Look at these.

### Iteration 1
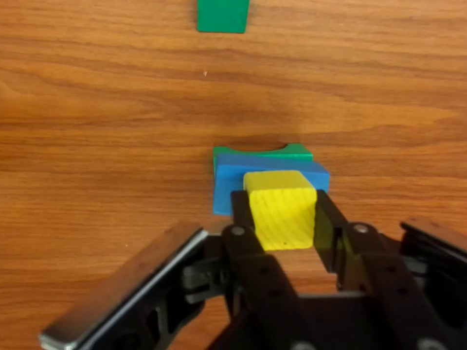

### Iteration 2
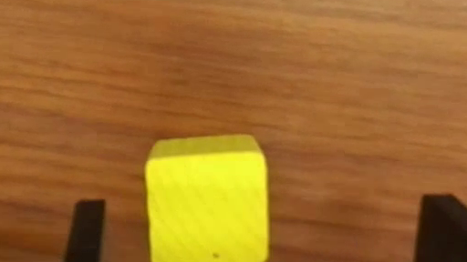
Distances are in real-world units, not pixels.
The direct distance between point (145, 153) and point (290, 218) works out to 0.049 m.
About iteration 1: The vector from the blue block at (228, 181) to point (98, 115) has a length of 0.110 m.
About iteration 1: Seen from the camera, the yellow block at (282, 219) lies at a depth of 0.160 m.
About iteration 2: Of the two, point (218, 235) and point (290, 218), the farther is point (290, 218).
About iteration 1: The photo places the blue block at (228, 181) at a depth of 0.193 m.
